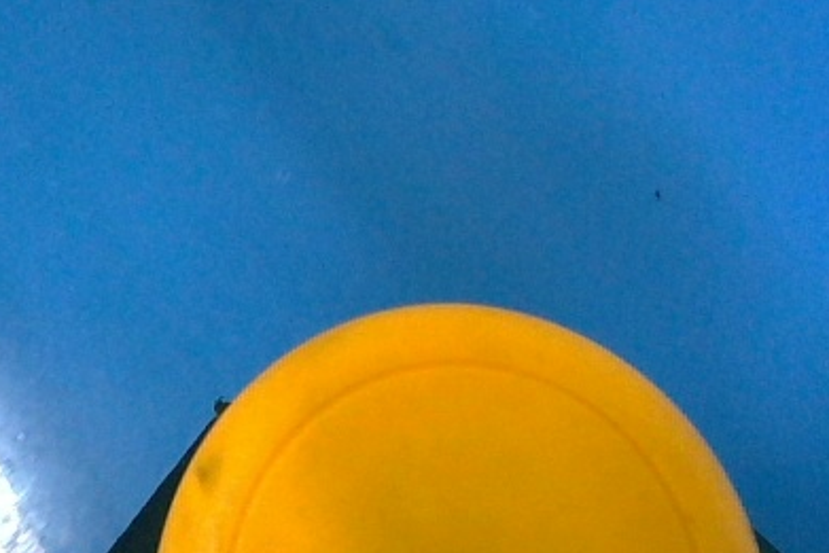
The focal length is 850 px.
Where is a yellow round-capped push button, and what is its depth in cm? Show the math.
Pixel: (452, 530)
Edge pixels: (168, 524), (747, 524)
Size in pixels = 747 − 168 = 579 px
True size ≈ 4.4 cm
Distance = focal length × true size ÷ size in pixels = 850 × 4.4 ÷ 579 = 6.5 cm
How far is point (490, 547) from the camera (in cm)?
6.2
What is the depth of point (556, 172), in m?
0.144
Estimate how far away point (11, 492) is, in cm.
12.5
